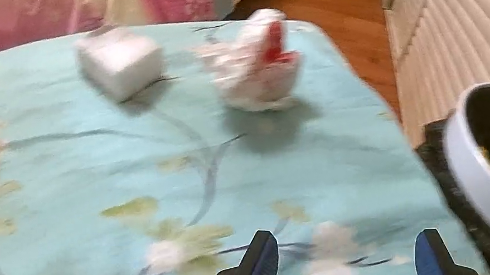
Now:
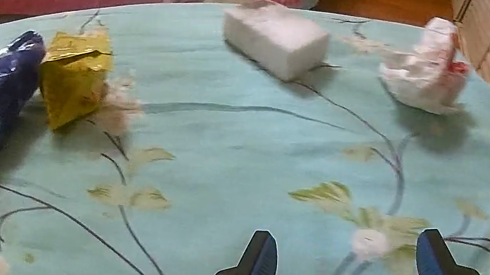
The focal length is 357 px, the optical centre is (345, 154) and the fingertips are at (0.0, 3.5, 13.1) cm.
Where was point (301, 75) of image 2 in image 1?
[137, 93]
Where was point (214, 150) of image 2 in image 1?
[51, 177]
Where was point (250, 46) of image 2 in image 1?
[93, 72]
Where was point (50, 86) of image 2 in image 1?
out of view
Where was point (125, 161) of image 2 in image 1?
out of view
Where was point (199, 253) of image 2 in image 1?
[31, 269]
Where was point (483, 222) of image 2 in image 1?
[301, 225]
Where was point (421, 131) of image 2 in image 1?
[248, 131]
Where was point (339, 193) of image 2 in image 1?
[145, 207]
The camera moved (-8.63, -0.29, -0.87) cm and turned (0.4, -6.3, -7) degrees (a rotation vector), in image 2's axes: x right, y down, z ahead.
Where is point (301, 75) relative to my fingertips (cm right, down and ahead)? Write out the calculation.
In image 1: (137, 93)
Lens distortion: too large to triangulate
Estimated depth ≈ 24.6 cm
Right of the camera = (x - centre x) · depth / focal length = (301 - 345) · 24.6 / 357 = -3.0 cm
Down from the camera = (y - centre y) · depth / focal length = (75 - 154) · 24.6 / 357 = -5.4 cm
Offset = (right, down, depth) - fingertips = (-3.0, -5.4, 24.6) - (0.0, 3.5, 13.1) = (-3.0, -8.9, 11.5) cm
Between the fingers? no
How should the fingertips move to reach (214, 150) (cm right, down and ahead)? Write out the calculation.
In image 1: (51, 177)
Lens distortion: too large to triangulate
Estimated depth ≈ 18.3 cm
Right of the camera ≈ -7.1 cm
Down from the camera ≈ -0.2 cm
Offset = (right, down, depth) - fingertips = (-7.1, -0.2, 18.3) - (0.0, 3.5, 13.1) = (-7.1, -3.7, 5.2) cm
Between the fingers? no
